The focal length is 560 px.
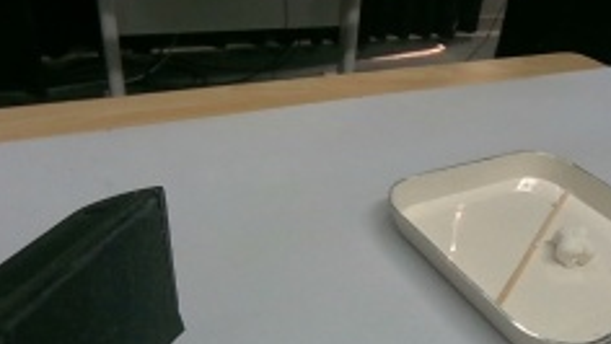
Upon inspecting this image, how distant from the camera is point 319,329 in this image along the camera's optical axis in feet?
0.853

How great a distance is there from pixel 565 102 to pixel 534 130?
86 millimetres

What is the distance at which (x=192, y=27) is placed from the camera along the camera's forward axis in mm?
1793

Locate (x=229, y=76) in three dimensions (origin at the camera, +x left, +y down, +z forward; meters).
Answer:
(0.259, -0.336, 2.057)

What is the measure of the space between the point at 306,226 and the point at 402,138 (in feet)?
0.458

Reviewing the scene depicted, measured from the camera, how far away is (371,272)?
295 mm

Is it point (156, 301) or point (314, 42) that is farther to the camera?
point (314, 42)

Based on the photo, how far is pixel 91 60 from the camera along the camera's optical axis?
189.5 cm

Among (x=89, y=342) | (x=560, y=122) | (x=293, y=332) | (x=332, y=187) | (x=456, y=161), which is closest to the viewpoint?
(x=89, y=342)

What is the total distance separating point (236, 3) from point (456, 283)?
5.395 ft

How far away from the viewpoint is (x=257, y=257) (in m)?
0.304

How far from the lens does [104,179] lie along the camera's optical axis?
1.195ft

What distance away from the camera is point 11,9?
1553mm

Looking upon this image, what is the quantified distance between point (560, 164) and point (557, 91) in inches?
7.62

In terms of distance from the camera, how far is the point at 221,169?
38.0 cm

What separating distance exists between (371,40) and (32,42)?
132.5 centimetres

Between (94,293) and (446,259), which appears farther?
(446,259)

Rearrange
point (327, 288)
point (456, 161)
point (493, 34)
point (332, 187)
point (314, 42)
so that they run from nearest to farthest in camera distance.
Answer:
point (327, 288) → point (332, 187) → point (456, 161) → point (314, 42) → point (493, 34)

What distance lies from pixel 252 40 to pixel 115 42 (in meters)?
0.696

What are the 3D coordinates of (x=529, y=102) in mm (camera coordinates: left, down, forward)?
(-212, -67, 509)

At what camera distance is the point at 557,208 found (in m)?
0.351

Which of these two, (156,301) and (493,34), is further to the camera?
(493,34)

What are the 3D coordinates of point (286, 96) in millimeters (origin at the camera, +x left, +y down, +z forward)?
(16, -69, 532)
